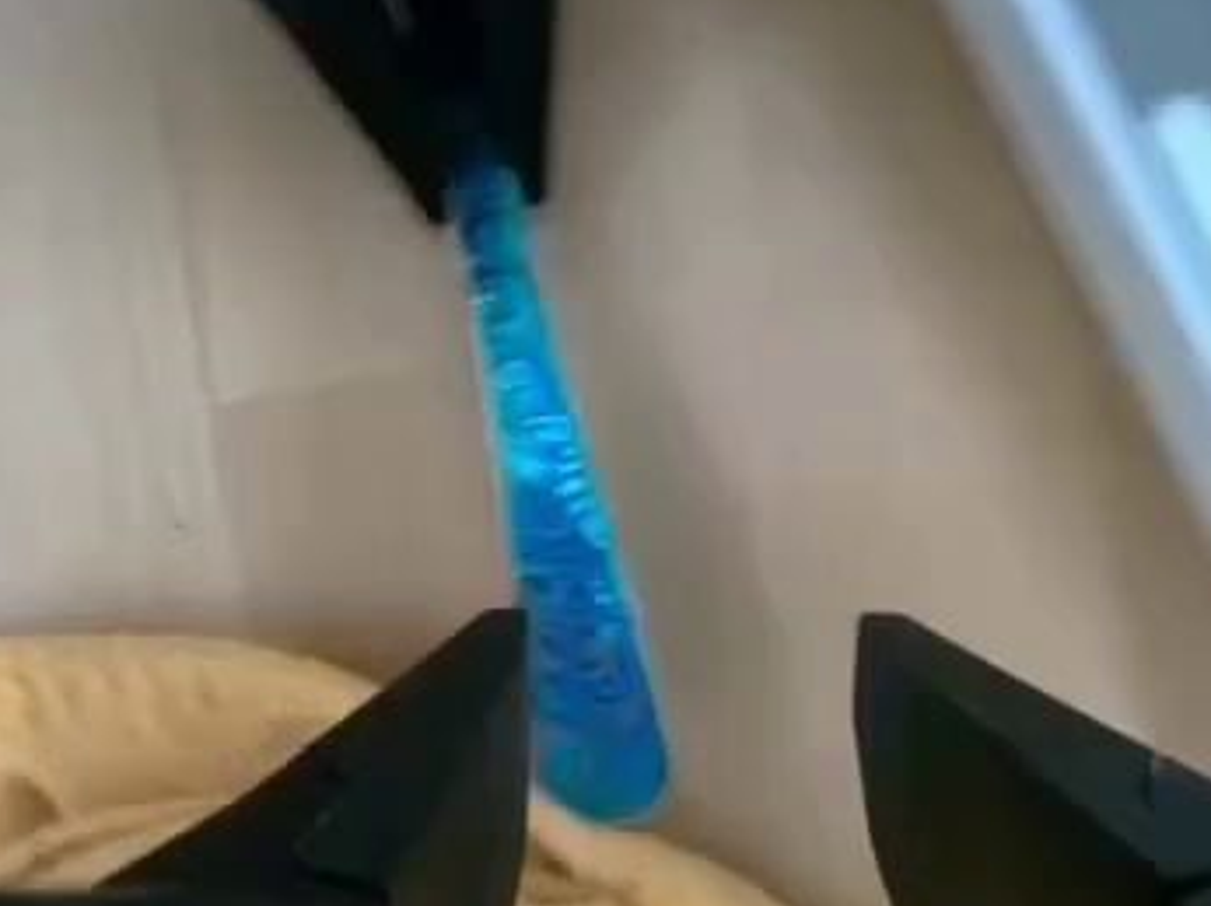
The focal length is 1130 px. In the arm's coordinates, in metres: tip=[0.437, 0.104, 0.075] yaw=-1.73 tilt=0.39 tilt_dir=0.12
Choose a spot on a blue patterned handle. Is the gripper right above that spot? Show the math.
Blue patterned handle: at (600, 732)
Going straight down, the gripper lands at: (713, 604)
Gap right in the picture ≈ -0.015 m
Gap up in the picture ≈ -0.018 m
Picture right, in the arm's axes = (cos(yaw), sin(yaw)) = (cos(-1.73), sin(-1.73)) = (-0.159, -0.987)
Picture up, in the arm's axes = (-sin(yaw), cos(yaw)) = (0.987, -0.159)
Move = gap right · picture right + gap up · picture up = -0.015 · (-0.159, -0.987) + (-0.018) · (0.987, -0.159) = (-0.015, 0.018) m
New position = tip + move = (0.437, 0.104) + (-0.015, 0.018) = (0.422, 0.122) m
Length of the move = √((-0.015)² + 0.018²) = 0.023 m
Lined up (within 0.02 m)? 0.023 ≥ 0.02, so no
